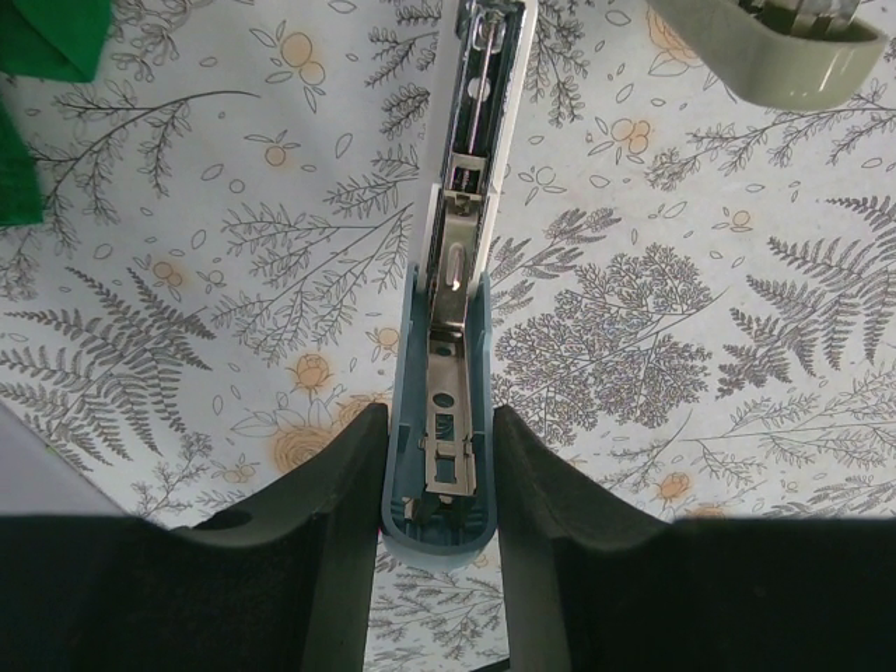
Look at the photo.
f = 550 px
<question>Would a 2 cm advance of the TCP along its approach vector fall short of the stapler at column 788, row 55? Answer yes or no.</question>
<answer>Yes.</answer>
<question>Left of the end effector or right of it, where's the stapler at column 788, row 55?</question>
<answer>right</answer>
